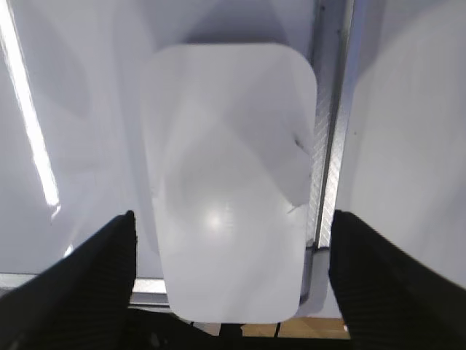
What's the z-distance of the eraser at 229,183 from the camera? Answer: 134mm
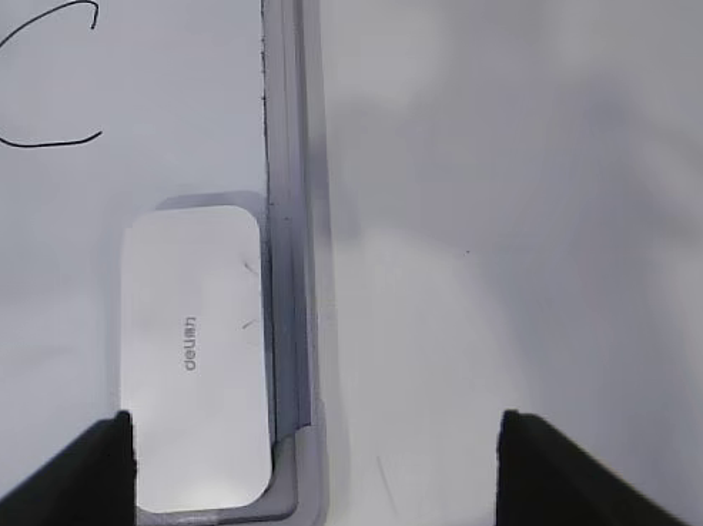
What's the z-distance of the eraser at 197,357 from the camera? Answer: 295mm
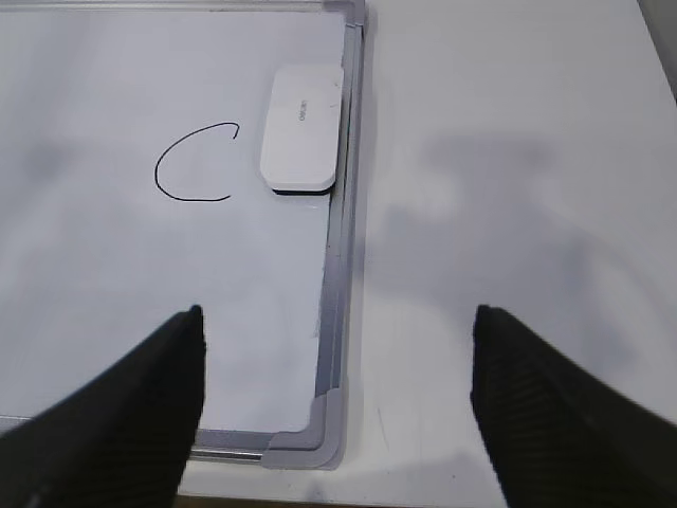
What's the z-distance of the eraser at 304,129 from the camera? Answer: 420mm
